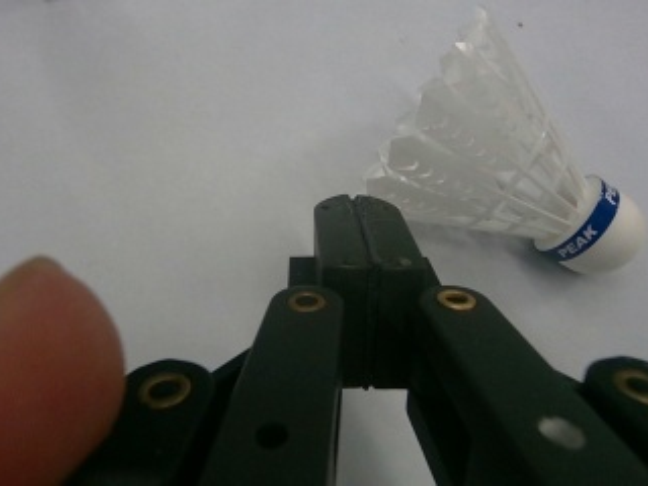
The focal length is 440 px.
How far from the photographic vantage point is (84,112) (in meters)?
0.171

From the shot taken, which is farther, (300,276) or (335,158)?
(335,158)

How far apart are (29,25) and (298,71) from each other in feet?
0.403

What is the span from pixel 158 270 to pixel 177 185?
0.032 metres

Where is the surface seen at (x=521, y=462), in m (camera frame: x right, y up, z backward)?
(0.021, -0.023, -0.047)

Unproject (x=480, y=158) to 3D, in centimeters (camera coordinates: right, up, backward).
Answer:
(4.0, 2.1, -11.2)

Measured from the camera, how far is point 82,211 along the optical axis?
0.154 meters

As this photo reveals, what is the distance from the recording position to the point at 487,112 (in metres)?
0.106

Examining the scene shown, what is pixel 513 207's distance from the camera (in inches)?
4.70

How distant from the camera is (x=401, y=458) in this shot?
0.121 meters

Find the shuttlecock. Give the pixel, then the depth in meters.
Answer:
(511, 191), 0.115 meters

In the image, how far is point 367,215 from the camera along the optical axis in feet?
0.344

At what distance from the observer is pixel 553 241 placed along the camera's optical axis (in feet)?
0.411

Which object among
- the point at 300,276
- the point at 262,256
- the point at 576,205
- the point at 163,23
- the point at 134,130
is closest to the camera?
the point at 300,276

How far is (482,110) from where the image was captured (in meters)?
0.106

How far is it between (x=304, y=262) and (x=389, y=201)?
33 mm

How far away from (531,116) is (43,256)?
154 mm

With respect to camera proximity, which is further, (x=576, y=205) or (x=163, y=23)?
(x=163, y=23)
